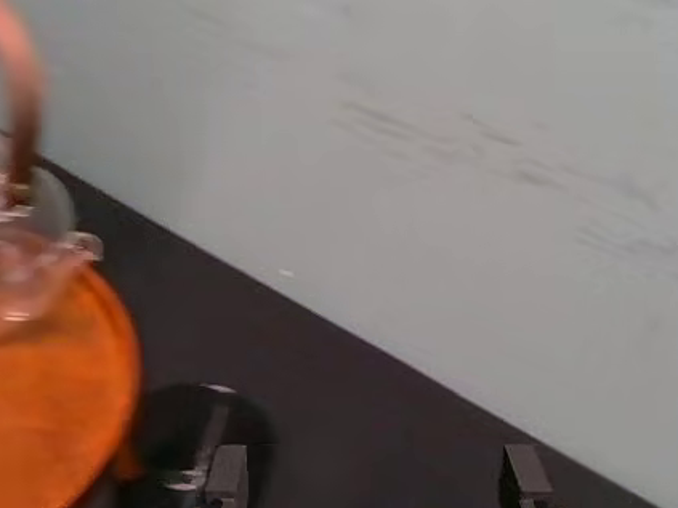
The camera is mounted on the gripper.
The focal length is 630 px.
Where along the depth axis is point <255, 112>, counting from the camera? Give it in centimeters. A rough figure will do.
49
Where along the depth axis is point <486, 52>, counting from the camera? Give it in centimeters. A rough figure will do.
40
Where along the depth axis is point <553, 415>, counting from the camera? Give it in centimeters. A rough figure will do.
44
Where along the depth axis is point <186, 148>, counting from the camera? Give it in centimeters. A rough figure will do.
53
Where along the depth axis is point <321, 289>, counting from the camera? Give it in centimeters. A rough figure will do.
50
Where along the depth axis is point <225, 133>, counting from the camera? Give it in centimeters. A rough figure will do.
50
